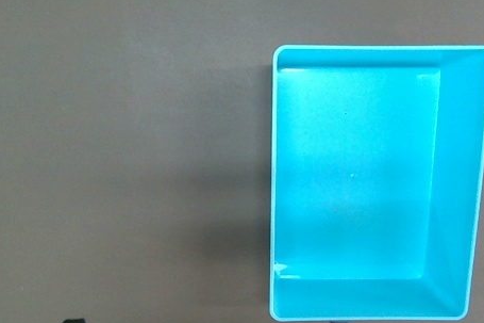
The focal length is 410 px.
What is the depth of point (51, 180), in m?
0.568
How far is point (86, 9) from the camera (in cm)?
53.1
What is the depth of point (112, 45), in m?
0.538
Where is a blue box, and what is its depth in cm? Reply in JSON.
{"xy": [379, 127], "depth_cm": 55.5}
